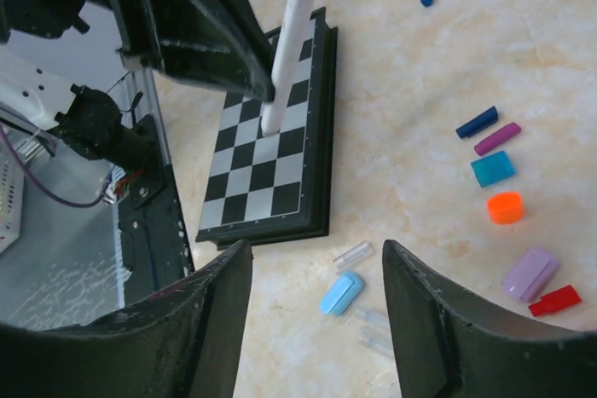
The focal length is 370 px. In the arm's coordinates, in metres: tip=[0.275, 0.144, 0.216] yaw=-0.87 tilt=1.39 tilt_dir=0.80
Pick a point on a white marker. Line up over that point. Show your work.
White marker: at (275, 107)
Where the gripper would land: (434, 324)
Offset right in the picture ≈ -0.032 m
Offset up in the picture ≈ 0.091 m
Picture right, in the arm's axes = (cos(yaw), sin(yaw)) = (cos(-0.87), sin(-0.87)) = (0.645, -0.764)
Picture up, in the arm's axes = (-sin(yaw), cos(yaw)) = (0.764, 0.645)
Move = offset right * picture right + offset up * picture up = -0.032 * (0.645, -0.764) + 0.091 * (0.764, 0.645) = (0.049, 0.083) m
Target = tip + move = (0.275, 0.144) + (0.049, 0.083) = (0.324, 0.227) m
Distance to move = sqrt(0.049^2 + 0.083^2) = 0.096 m
Lined up before the move (within 0.02 m)? 0.096 >= 0.02, so no
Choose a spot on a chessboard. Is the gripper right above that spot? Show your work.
Chessboard: at (265, 206)
Where the gripper would land: (434, 324)
Offset right in the picture ≈ -0.156 m
Offset up in the picture ≈ 0.129 m
Picture right, in the arm's axes = (cos(yaw), sin(yaw)) = (cos(-0.87), sin(-0.87)) = (0.645, -0.764)
Picture up, in the arm's axes = (-sin(yaw), cos(yaw)) = (0.764, 0.645)
Move = offset right * picture right + offset up * picture up = -0.156 * (0.645, -0.764) + 0.129 * (0.764, 0.645) = (-0.002, 0.202) m
Target = tip + move = (0.275, 0.144) + (-0.002, 0.202) = (0.273, 0.346) m
Distance to move = sqrt((-0.002)^2 + 0.202^2) = 0.202 m
Lined up (within 0.02 m)? 0.202 >= 0.02, so no
